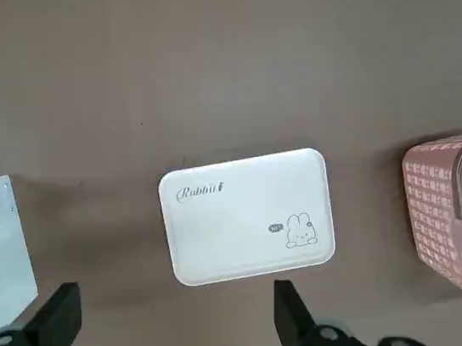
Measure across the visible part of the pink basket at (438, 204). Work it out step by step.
Physical size ≈ 22.4 cm
Edges: (435, 141), (435, 270)
Size in the image = 270 − 141 = 129 px
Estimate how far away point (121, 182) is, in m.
0.602
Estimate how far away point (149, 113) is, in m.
0.590
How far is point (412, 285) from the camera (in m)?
0.632
